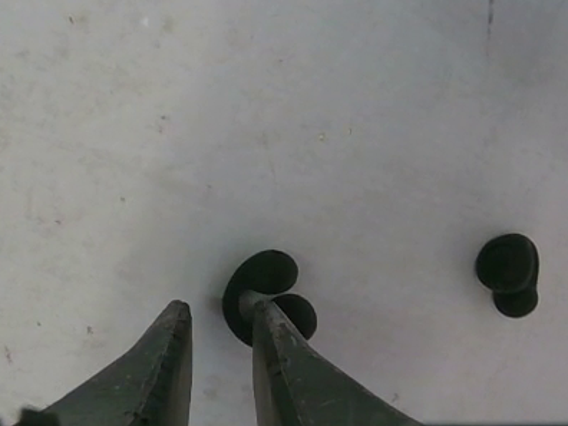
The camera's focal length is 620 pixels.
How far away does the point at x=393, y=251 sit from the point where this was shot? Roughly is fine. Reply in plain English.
It's about 18 centimetres away.
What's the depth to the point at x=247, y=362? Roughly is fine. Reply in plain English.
The depth is 17 centimetres.
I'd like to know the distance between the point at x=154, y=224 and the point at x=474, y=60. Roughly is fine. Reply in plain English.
Just about 10 centimetres.
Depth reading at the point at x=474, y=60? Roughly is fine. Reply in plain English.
Estimated at 18 centimetres.
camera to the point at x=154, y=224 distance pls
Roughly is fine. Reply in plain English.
15 centimetres, roughly.
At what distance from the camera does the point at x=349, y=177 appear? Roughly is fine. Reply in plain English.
Close to 17 centimetres.
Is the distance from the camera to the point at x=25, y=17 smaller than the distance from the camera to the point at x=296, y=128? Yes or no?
yes
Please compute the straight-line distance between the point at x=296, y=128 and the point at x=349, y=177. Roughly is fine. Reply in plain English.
Best guess: 2 centimetres.
